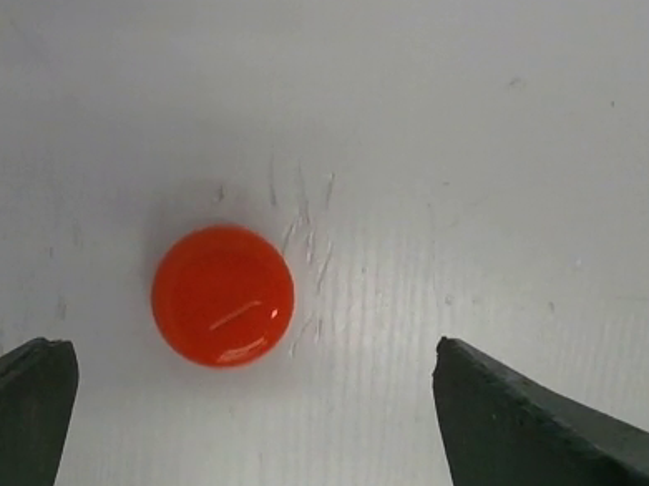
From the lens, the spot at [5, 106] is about 21.4 centimetres away.
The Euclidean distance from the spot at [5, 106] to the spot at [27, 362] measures 13.1 centimetres.
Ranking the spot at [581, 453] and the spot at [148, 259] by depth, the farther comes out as the spot at [148, 259].
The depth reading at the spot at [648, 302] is 27.0 centimetres.
